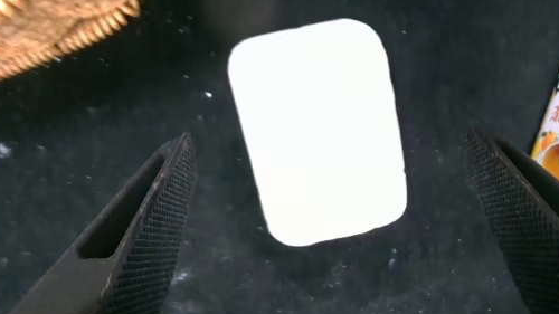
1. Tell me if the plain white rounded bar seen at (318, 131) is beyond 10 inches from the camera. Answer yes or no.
No.
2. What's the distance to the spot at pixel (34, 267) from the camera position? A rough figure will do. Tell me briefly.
6 inches, roughly.
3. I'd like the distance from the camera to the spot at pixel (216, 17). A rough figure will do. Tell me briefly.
About 6 inches from the camera.
